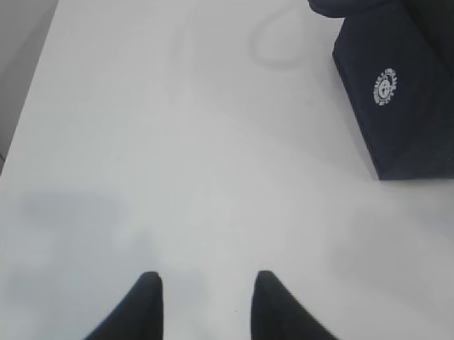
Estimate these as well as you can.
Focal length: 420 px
(1) Suppose the image is mirrored across its vertical midline. Is the round white logo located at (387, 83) then right or left of centre?
Solution: Left.
(2) To push the round white logo toward the gripper, which side of it should your hand go on, left or right, as seen from the camera?
Solution: Right.
